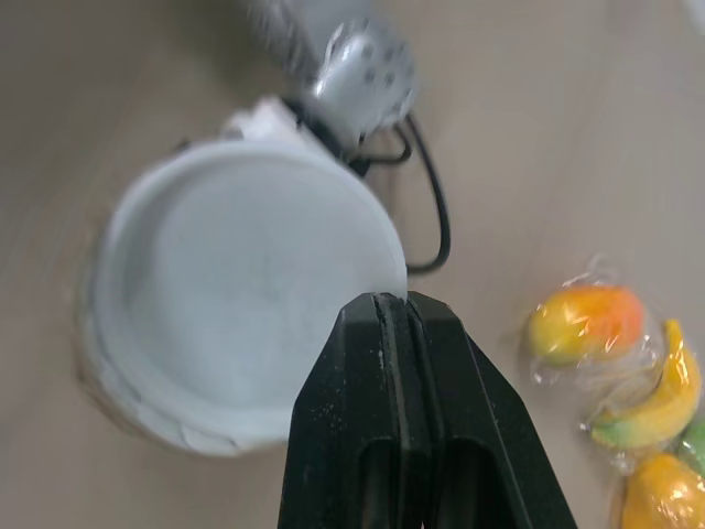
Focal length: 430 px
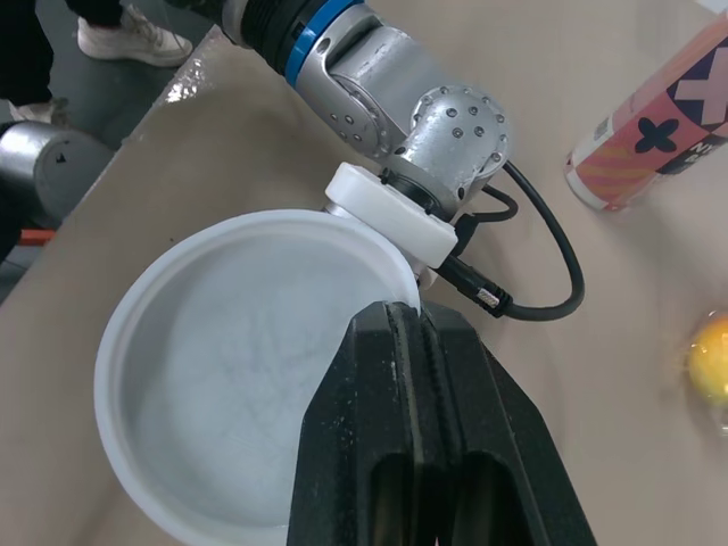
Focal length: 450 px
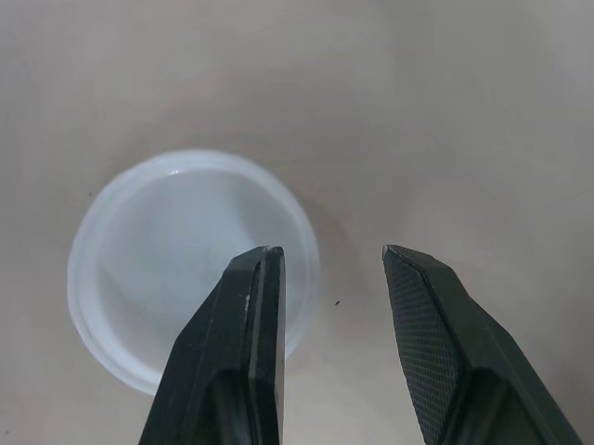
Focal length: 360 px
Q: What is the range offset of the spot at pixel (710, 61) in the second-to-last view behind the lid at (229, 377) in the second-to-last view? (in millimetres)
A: Roughly 141 millimetres.
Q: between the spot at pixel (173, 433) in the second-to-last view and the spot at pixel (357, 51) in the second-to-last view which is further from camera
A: That would be the spot at pixel (357, 51) in the second-to-last view.
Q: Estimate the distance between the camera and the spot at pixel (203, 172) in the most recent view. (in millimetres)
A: 99 millimetres, roughly.
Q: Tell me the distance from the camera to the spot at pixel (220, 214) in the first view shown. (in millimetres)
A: It's about 99 millimetres away.
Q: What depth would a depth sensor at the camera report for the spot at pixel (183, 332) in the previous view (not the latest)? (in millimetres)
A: I'd estimate 103 millimetres.
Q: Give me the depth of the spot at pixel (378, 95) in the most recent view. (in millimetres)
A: It's 106 millimetres away.
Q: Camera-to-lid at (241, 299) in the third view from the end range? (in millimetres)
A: About 106 millimetres from the camera.
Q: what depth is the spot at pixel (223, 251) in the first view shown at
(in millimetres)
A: Around 102 millimetres.
